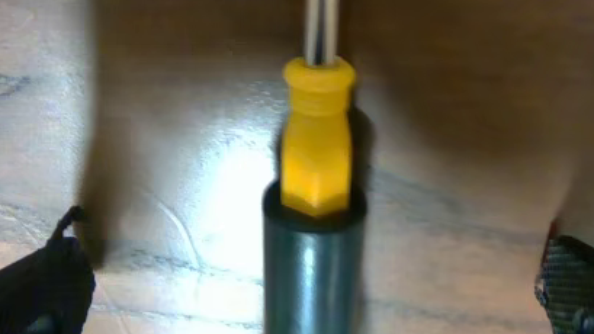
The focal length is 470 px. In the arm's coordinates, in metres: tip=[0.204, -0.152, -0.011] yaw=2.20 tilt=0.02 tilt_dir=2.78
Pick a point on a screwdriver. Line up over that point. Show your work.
Screwdriver: pixel (314, 209)
Where the gripper would land: (311, 276)
Gap right in the image ≈ 0.000 m
Gap up in the image ≈ 0.024 m
Image right, in the arm's axes = (cos(yaw), sin(yaw)) = (cos(2.20), sin(2.20)) = (-0.589, 0.808)
Image up, in the arm's axes = (-sin(yaw), cos(yaw)) = (-0.808, -0.589)
Move = gap right × image right + gap up × image up = 0.000 × (-0.589, 0.808) + 0.024 × (-0.808, -0.589) = (-0.019, -0.014) m
New position = tip + move = (0.204, -0.152) + (-0.019, -0.014) = (0.185, -0.166) m
Distance to move = √((-0.019)² + (-0.014)²) = 0.024 m
Lined up before the move (within 0.02 m)? 0.024 ≥ 0.02, so no
